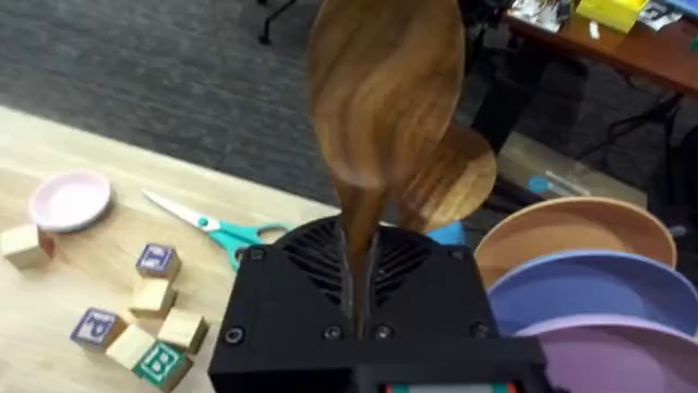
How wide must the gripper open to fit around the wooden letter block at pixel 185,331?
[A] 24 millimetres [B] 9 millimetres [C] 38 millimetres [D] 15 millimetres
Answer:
[C]
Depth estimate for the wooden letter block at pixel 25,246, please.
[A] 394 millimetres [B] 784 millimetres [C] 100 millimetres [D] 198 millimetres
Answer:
[A]
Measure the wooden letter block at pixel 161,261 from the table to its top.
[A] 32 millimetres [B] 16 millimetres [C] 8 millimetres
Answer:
[A]
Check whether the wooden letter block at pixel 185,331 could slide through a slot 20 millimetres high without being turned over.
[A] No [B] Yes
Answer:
[A]
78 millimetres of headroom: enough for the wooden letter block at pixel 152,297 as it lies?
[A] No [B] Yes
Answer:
[B]
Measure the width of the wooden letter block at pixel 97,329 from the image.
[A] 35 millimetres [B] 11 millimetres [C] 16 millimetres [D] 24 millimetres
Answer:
[A]
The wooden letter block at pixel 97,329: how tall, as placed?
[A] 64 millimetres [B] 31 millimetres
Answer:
[B]
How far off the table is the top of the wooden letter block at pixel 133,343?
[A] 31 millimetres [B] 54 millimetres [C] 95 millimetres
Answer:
[A]
